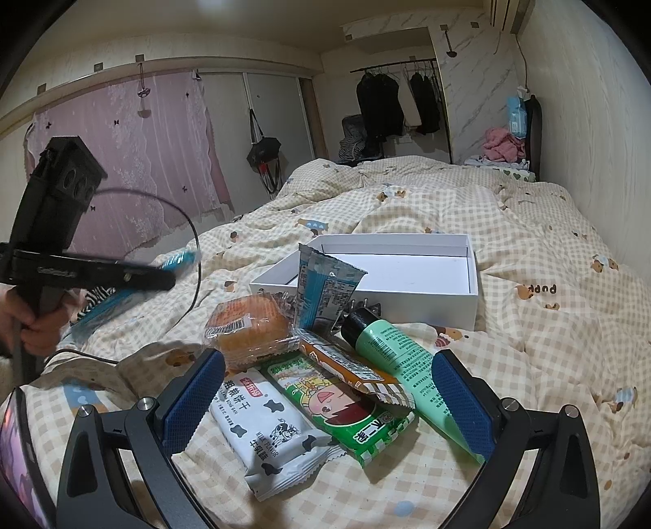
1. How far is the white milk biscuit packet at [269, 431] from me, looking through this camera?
0.121 m
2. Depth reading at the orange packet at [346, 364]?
0.143 m
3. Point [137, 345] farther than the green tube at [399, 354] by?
0.095 m
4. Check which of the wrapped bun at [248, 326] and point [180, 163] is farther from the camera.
Point [180, 163]
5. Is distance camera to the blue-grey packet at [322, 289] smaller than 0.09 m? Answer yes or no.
No
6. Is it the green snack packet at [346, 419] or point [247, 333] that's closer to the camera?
The green snack packet at [346, 419]
